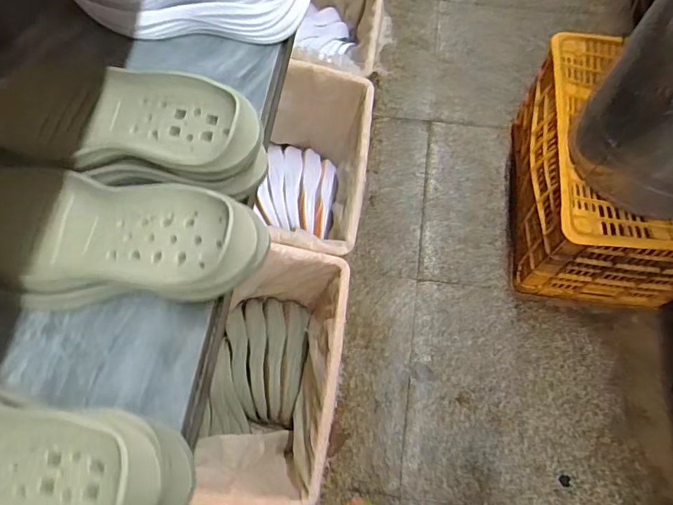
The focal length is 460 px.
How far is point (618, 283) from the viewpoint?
4.150 feet

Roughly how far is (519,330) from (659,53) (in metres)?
0.822

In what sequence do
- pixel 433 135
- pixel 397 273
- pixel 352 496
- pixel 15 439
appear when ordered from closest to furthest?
1. pixel 15 439
2. pixel 352 496
3. pixel 397 273
4. pixel 433 135

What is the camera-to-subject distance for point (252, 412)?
1.102 metres

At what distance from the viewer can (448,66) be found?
5.976 ft

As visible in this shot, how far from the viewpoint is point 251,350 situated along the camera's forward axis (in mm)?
1137

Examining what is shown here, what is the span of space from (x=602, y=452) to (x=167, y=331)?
4.288 ft

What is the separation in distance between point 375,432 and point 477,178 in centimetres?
90.7

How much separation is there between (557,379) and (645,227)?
20.08 inches

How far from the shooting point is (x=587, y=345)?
1347 mm

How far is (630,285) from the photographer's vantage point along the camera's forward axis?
4.159 feet

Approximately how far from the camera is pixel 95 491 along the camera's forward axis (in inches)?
12.96

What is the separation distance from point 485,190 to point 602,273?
0.495m

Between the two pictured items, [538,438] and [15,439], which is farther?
[538,438]

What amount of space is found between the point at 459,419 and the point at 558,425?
0.915 ft

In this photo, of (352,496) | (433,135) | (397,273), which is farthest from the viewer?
(433,135)

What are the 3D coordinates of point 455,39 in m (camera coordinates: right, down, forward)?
(0.480, -0.856, 1.835)

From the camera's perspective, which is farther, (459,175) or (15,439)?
(459,175)

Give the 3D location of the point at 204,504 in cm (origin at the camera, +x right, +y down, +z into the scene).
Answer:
(-21.0, 40.1, 75.1)

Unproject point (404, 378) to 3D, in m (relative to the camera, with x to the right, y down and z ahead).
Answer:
(0.200, 0.368, 1.346)

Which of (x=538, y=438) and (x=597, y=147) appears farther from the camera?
(x=538, y=438)

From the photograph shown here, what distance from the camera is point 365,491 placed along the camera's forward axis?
4.084 ft

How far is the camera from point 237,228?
0.378m
